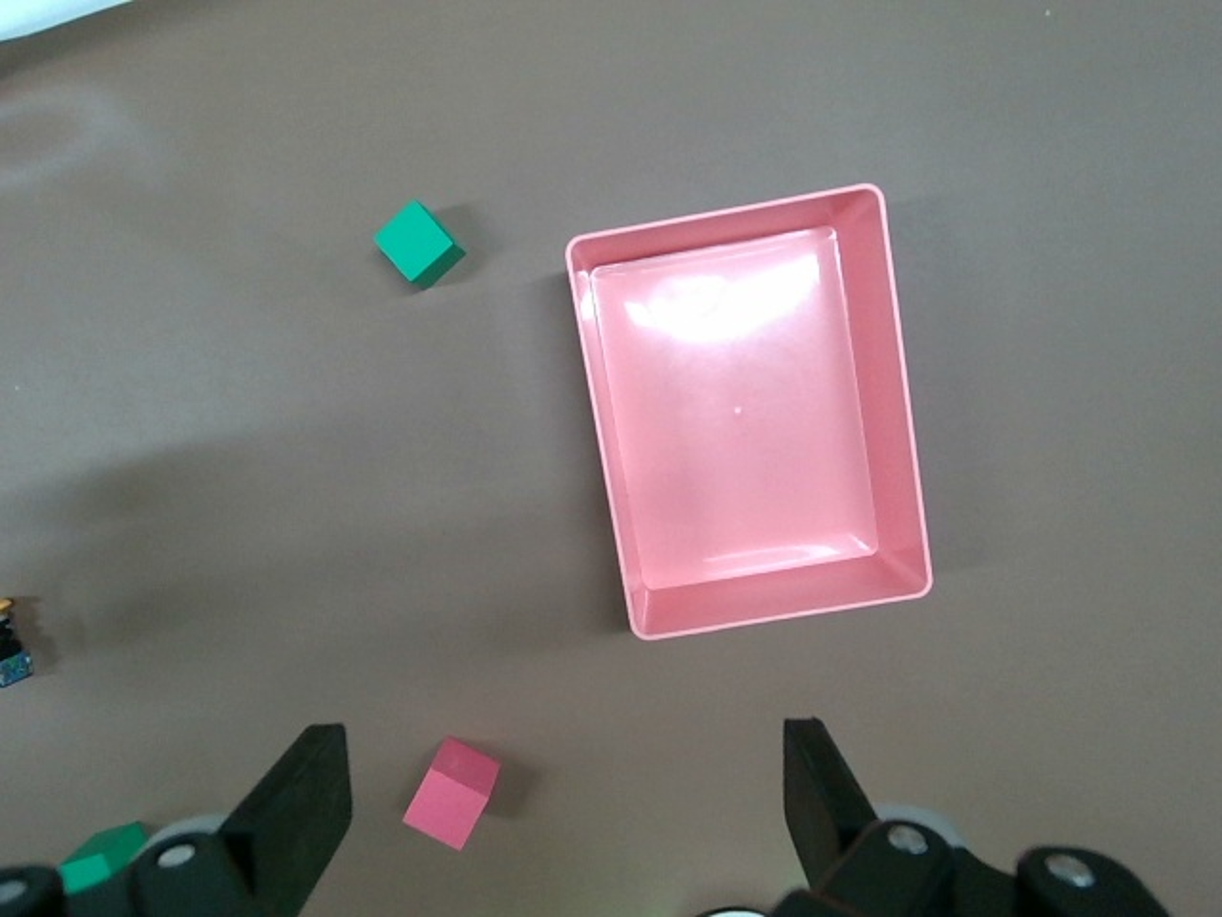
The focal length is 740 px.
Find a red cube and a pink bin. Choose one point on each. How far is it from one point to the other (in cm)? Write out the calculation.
Red cube: pixel (451, 793), depth ≈ 66.2 cm
Pink bin: pixel (898, 413), depth ≈ 58.5 cm
Gap across the image ≈ 50.2 cm
Depth gap = 66.2 − 58.5 = 7.7 cm
Total distance = √(gap across the image² + depth gap²) = √(50.2² + 7.7²) = 50.8 cm
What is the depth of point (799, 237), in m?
0.641
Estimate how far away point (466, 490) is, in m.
0.683
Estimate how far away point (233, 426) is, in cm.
68.3
